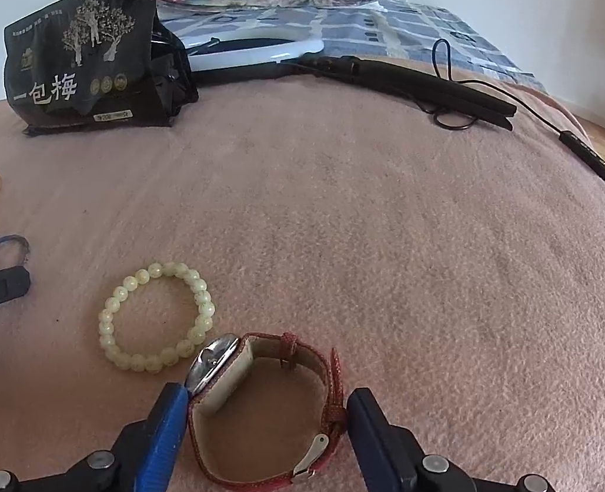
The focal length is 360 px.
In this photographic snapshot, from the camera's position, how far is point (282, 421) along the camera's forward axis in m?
0.124

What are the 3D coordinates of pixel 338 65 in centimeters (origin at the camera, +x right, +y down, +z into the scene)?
(4.2, -19.4, 35.3)

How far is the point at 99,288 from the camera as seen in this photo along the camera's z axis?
171 mm

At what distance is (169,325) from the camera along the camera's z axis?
155 mm

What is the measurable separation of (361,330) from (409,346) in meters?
0.022

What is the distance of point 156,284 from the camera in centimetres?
17.2

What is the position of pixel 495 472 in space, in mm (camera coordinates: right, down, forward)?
(79, 84, 106)

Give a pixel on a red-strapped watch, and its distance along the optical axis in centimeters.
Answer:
(267,418), 12.5 centimeters

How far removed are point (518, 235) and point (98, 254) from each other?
0.254 metres

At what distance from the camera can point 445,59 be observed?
0.504 metres

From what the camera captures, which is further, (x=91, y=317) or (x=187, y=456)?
(x=91, y=317)

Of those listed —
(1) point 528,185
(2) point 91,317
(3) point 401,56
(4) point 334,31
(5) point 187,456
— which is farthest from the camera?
(4) point 334,31

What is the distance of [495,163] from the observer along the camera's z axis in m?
0.256

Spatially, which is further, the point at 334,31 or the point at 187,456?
the point at 334,31

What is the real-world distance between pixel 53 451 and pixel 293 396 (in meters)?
0.108

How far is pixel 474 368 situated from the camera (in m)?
0.139

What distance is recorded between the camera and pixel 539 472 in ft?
0.338

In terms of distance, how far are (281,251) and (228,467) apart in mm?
108

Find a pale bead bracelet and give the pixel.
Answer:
[156,318]
